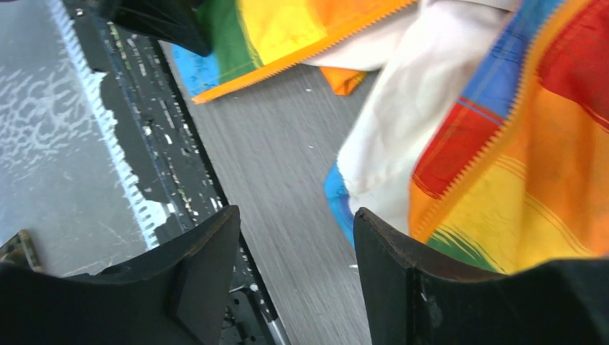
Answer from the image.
Question: Can you tell how far the orange zipper teeth near 288,61 is from the camera (centimetres)? Number only.
Answer: 23.8

Question: how far left or right do the fingers have to go to be in line with the orange zipper teeth near 288,61
Answer in centimetres.
Answer: left: 0.6

